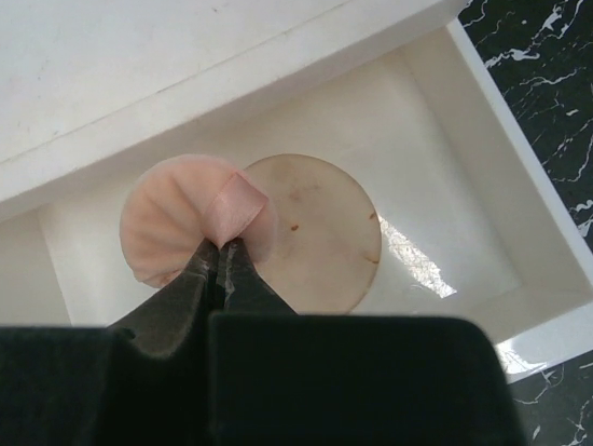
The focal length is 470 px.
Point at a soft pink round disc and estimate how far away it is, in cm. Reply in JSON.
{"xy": [195, 200], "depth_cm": 13.8}
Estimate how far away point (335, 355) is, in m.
0.032
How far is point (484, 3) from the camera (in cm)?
40.2
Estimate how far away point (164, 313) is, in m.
0.084
